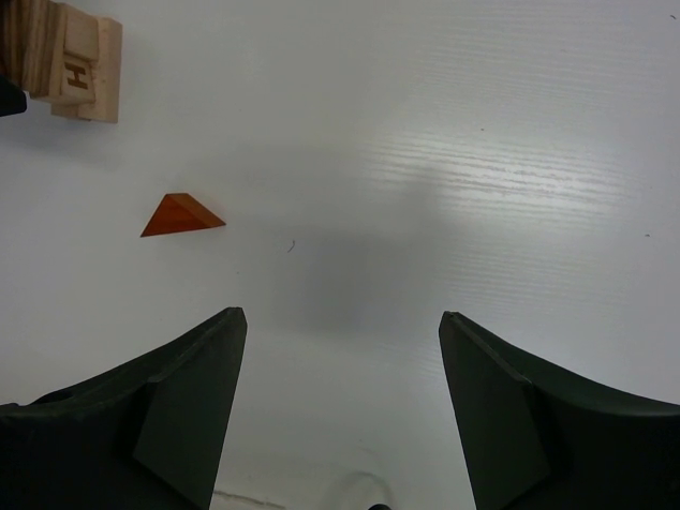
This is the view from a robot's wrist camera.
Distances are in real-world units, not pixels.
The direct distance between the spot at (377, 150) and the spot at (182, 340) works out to 227 mm.
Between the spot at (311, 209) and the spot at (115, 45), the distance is 196 mm.
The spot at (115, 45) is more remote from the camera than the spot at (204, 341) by 214 mm.
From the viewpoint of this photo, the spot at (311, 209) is 321 mm away.
